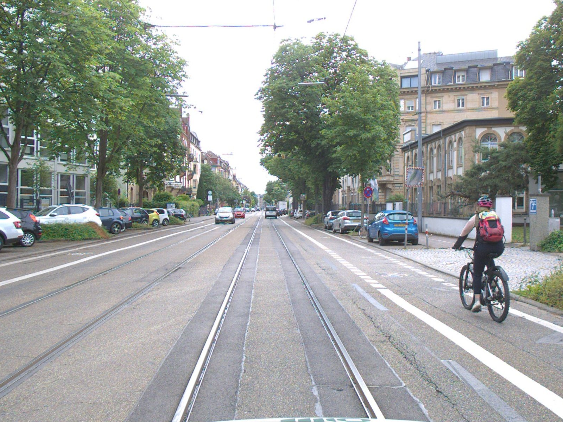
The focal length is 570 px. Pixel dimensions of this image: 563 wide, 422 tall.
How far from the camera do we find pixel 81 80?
26168 millimetres

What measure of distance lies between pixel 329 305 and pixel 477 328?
2356 mm

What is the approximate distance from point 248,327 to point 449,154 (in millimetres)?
44533

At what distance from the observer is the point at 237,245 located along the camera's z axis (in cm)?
2290

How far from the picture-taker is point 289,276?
1253 centimetres

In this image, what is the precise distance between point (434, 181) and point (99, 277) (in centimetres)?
4420

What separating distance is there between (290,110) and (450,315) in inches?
1468

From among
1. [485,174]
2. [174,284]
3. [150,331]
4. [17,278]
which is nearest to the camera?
[150,331]

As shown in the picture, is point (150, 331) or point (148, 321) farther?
point (148, 321)

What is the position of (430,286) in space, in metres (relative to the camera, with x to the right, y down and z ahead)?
(3.11, 1.49, 11.80)

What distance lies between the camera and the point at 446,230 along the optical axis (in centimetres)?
3015

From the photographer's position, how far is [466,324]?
25.4ft

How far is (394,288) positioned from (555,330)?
4.13m

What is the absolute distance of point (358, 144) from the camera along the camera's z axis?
114 ft

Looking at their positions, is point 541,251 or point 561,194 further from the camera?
point 561,194

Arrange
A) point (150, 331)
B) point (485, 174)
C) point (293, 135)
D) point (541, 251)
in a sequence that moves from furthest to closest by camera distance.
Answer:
point (293, 135), point (485, 174), point (541, 251), point (150, 331)

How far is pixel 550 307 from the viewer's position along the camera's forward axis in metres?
9.58

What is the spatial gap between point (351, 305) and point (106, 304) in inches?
152

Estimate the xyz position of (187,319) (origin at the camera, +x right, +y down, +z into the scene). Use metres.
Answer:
(-1.29, 1.41, 7.80)

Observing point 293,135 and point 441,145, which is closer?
point 441,145

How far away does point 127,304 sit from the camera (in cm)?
893

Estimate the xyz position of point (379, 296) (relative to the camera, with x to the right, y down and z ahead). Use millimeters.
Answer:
(1770, 1475, 10274)

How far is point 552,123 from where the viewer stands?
32.8 m
